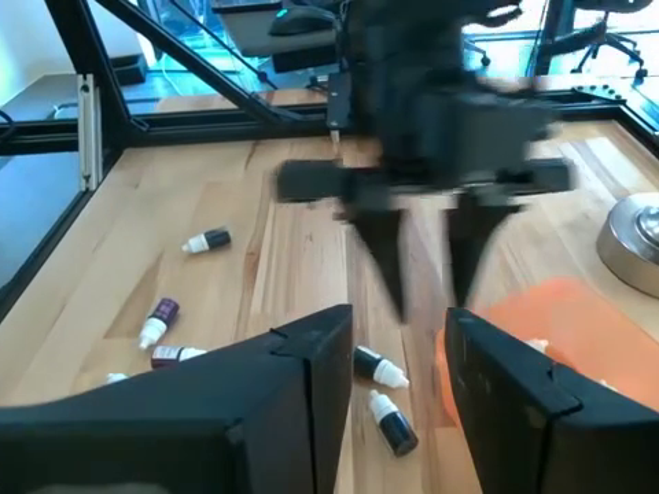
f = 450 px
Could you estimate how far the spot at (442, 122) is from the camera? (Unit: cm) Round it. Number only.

19

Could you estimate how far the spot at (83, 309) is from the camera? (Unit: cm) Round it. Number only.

42

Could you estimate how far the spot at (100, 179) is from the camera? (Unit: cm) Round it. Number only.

60

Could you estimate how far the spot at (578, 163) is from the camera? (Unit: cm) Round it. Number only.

53

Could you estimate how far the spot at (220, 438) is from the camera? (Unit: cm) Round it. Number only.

4

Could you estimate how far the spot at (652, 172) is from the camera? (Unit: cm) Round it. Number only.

51

